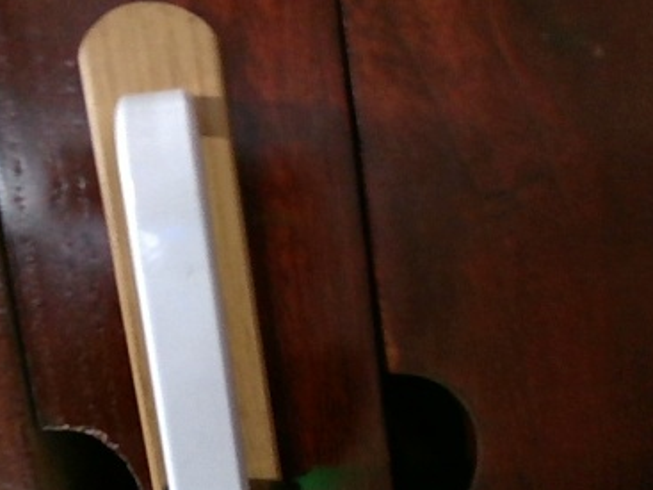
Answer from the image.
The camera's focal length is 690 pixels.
Tell me how far into the scene the surface at 646,59 sits, measured from the camera. No need to be exact.
Answer: Approx. 16 cm.
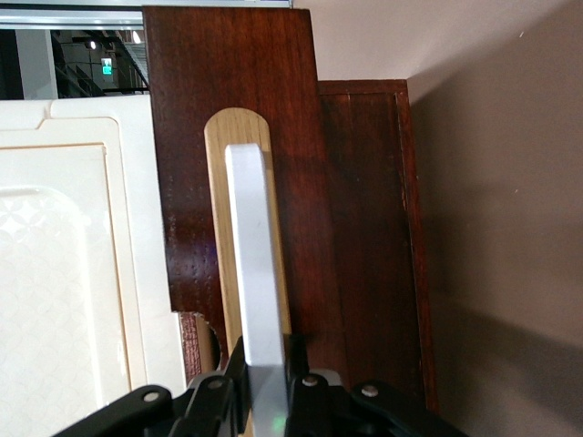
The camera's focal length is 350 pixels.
Tell me how far into the scene the surface at 56,269 sits, measured from the camera. No need to be exact.
Answer: Approx. 26 cm.
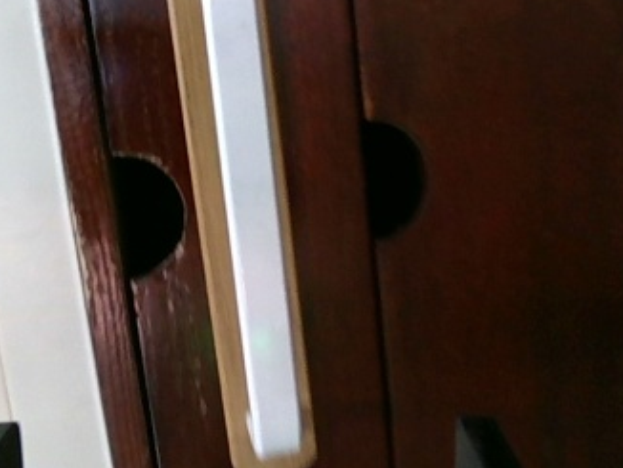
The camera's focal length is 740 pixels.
Tell me how far into the scene the surface at 453,209 sits, measured from the camera. No need to be exact.
Answer: Approx. 25 cm.
